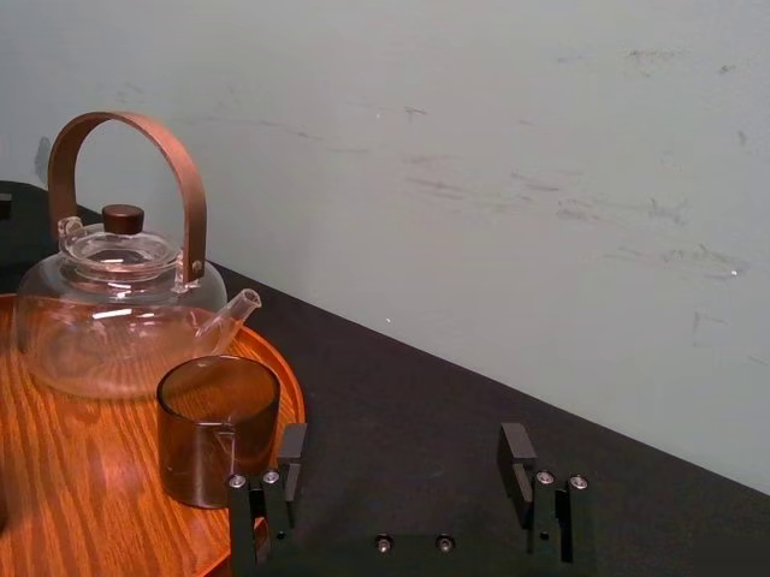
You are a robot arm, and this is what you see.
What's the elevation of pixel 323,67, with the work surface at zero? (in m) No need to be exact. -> 0.24 meters
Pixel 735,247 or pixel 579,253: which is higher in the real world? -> Pixel 735,247
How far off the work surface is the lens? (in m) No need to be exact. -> 0.22 meters
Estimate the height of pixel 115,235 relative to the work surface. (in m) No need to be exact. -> 0.11 meters
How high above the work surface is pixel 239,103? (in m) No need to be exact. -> 0.19 meters
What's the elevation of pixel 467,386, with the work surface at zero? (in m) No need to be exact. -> 0.00 meters
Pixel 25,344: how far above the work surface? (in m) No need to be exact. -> 0.04 meters
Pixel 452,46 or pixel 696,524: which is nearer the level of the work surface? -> Pixel 696,524
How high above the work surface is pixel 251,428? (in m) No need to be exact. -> 0.06 meters
